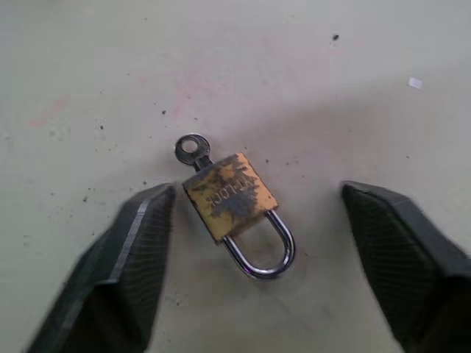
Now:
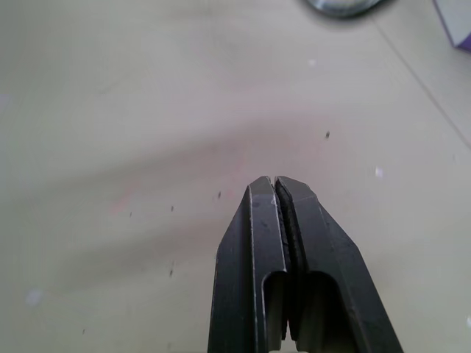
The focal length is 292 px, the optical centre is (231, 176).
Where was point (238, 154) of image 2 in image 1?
[209, 57]
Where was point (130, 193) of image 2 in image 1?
[69, 105]
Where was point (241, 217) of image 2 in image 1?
on the gripper
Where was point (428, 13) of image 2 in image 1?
out of view
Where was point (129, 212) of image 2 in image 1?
[65, 125]
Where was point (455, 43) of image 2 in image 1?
out of view
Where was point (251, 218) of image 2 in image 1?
on the gripper
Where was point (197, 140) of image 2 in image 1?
[159, 45]
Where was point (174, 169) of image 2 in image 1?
[124, 78]
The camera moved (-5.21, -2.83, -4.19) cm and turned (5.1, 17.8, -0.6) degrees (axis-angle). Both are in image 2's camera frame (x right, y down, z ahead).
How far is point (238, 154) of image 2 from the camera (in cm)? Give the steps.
In image 1: (209, 57)
Lens distortion: small
With the camera's turn undone = (209, 57) rotated by (-5.1, -17.8, 0.6) degrees = (116, 78)
Disparity in x = 116 - 238 = -122 px
Pixels from centre = 116 - 231 = -115 px
Depth = (focal length * move right - pixels from centre * move ahead) / disparity = (292 * (-5.21) - (-115) * (-4.19)) / (-122) = (-1521.32 - 481.85) / (-122) = -2003.17 / (-122) = 16.4 cm
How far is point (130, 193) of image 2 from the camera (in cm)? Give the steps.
In image 1: (69, 105)
Lens distortion: small
With the camera's turn undone = (69, 105) rotated by (-5.1, -17.8, 0.6) degrees = (-73, 114)
Disparity in x = -73 - 130 = -203 px
Pixels from centre = -73 - 231 = -304 px
Depth = (focal length * move right - pixels from centre * move ahead) / disparity = (292 * (-5.21) - (-304) * (-4.19)) / (-203) = (-1521.32 - 1273.76) / (-203) = -2795.08 / (-203) = 13.8 cm
